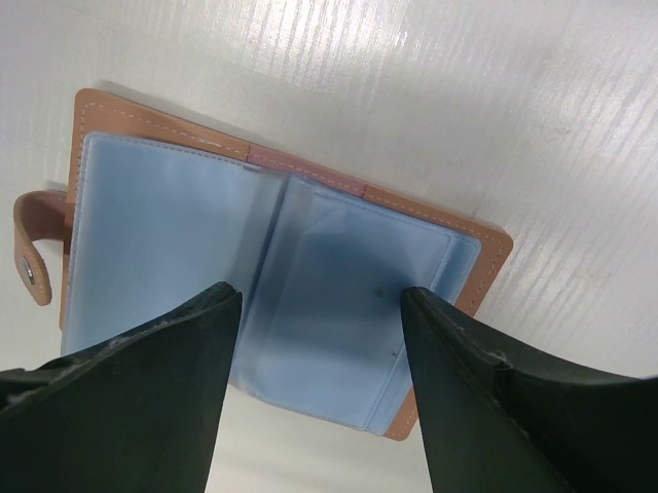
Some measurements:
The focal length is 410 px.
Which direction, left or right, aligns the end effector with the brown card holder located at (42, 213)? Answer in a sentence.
With respect to the fingers, the brown card holder located at (42, 213) is located on the left.
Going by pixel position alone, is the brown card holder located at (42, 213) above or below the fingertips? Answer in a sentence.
The brown card holder located at (42, 213) appears above the fingertips in the camera image.
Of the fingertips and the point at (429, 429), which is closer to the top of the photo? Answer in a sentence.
The fingertips are closer to the top edge than the point at (429, 429).
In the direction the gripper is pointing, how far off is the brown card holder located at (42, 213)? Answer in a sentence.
The approach depth from the fingertips to the brown card holder located at (42, 213) is about 2.1 cm.
